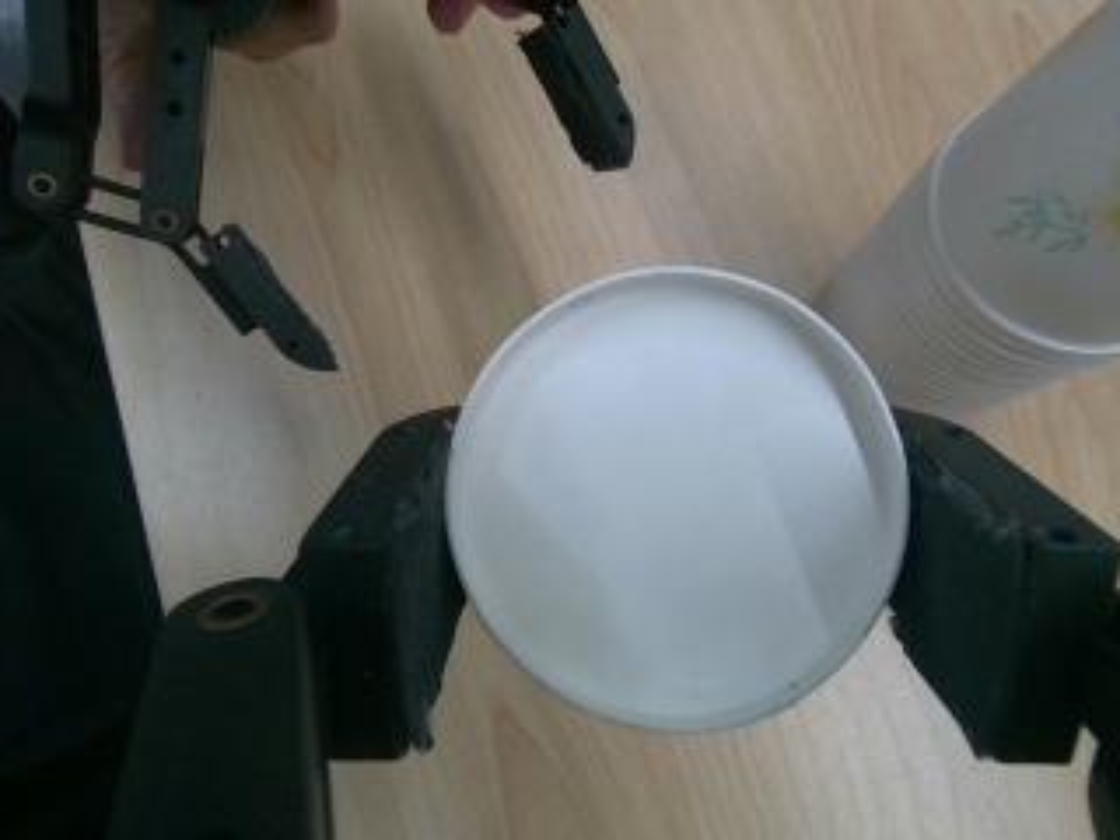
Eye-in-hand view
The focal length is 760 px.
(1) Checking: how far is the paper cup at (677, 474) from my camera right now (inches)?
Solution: 3.5
